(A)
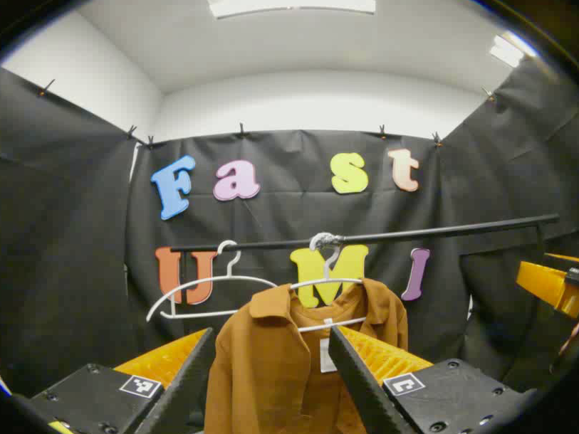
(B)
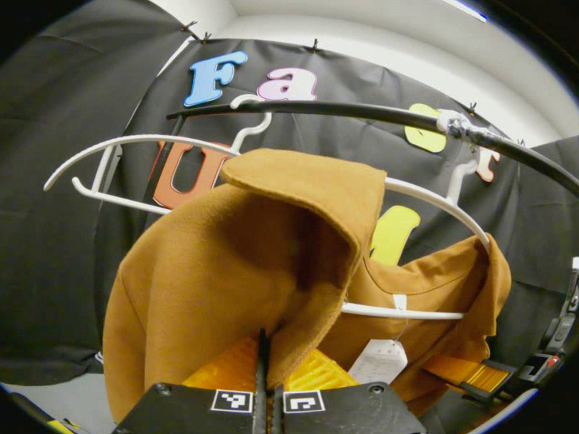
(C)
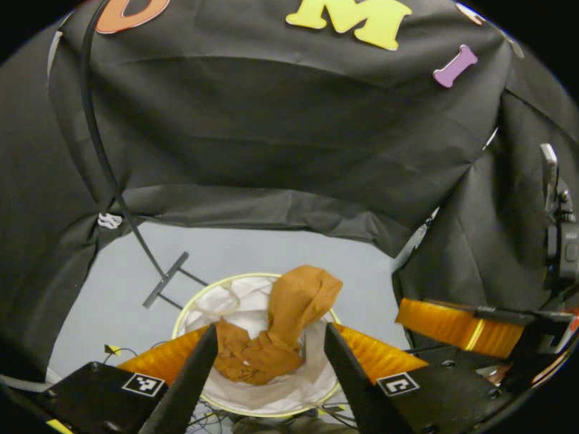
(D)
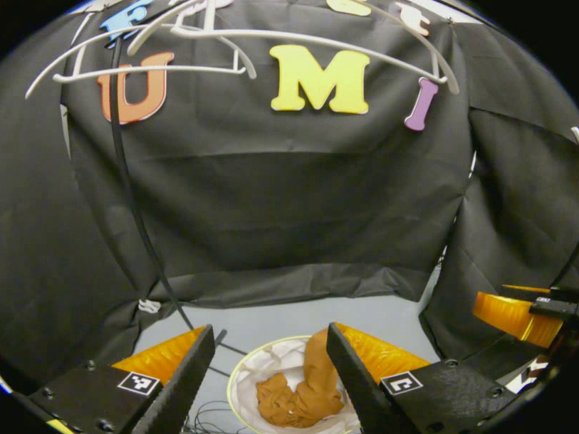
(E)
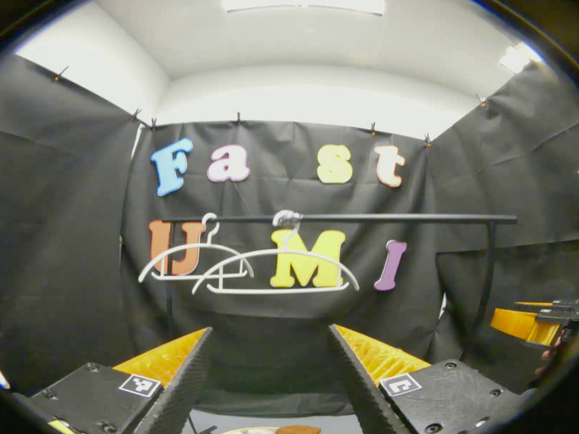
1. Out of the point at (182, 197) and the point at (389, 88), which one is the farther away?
The point at (389, 88) is farther.
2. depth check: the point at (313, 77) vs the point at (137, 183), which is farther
The point at (313, 77) is further away.
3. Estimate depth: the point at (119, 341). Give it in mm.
Roughly 658mm.
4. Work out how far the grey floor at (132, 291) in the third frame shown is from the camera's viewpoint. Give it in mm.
The grey floor at (132, 291) in the third frame shown sits about 671mm away.
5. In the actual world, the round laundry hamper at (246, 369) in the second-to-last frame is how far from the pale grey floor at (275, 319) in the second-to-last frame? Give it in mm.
Best guess: 585mm.
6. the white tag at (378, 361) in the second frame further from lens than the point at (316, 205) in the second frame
Yes.
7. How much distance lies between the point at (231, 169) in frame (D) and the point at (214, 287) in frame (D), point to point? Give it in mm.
I get 648mm.
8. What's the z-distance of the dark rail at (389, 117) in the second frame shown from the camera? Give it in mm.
It's roughly 156mm from the lens.
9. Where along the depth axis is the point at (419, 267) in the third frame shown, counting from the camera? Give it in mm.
820mm.
